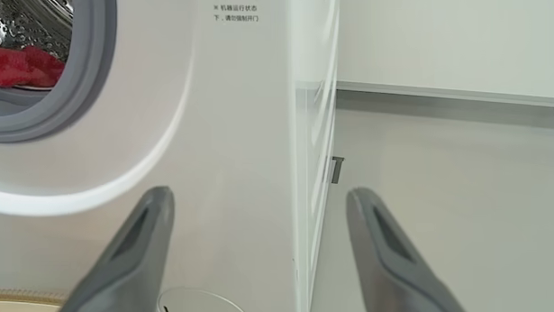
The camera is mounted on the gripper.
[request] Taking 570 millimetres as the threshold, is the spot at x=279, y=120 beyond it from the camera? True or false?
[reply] False.
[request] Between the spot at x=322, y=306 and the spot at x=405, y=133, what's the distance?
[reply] About 43 centimetres.
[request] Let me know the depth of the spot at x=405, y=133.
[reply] About 88 centimetres.
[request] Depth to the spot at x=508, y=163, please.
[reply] About 79 centimetres.
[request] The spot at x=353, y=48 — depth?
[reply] About 86 centimetres.
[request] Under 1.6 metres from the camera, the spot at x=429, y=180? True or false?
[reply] True.
